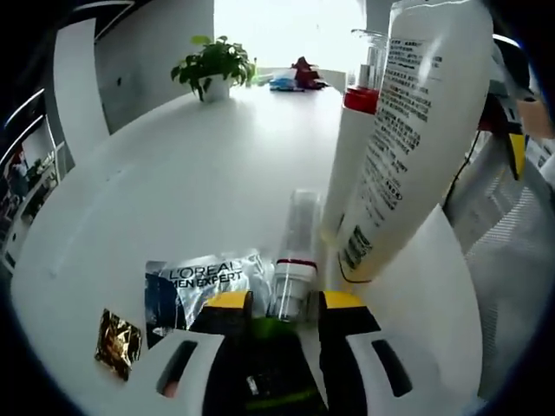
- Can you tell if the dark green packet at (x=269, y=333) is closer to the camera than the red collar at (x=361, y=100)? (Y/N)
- N
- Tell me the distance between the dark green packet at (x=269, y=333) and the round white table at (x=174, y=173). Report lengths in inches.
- Roughly 10.4 inches in a straight line.
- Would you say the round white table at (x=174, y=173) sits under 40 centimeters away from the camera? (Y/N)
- Y
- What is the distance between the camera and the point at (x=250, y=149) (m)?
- About 0.304 meters.
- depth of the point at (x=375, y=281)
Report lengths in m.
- 0.135 meters, roughly.
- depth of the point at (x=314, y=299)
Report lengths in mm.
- It's roughly 126 millimeters from the lens.
